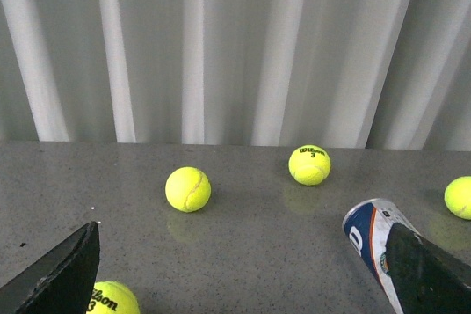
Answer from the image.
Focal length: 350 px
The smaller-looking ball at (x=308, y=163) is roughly 6.8 centimeters across.
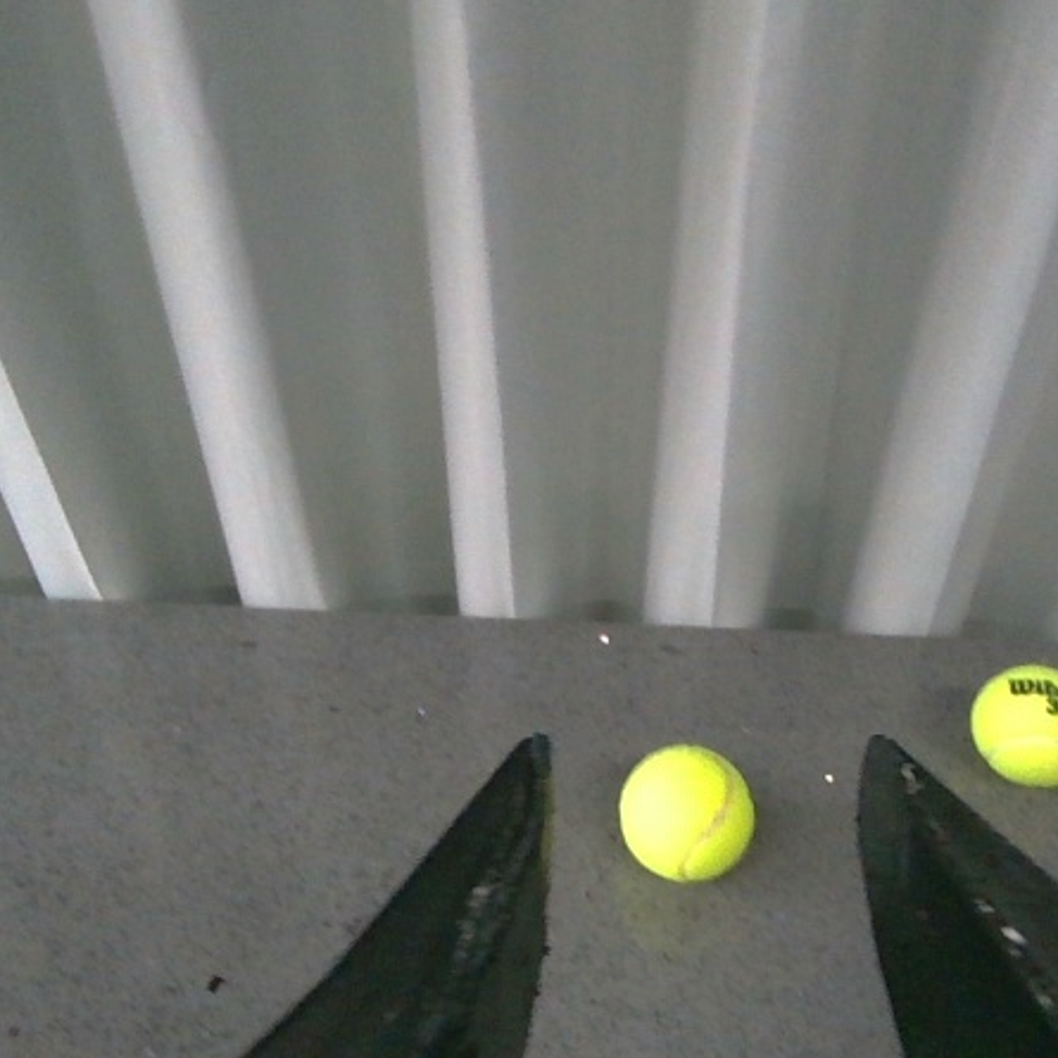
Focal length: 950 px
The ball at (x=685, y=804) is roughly 6.7 centimeters across.
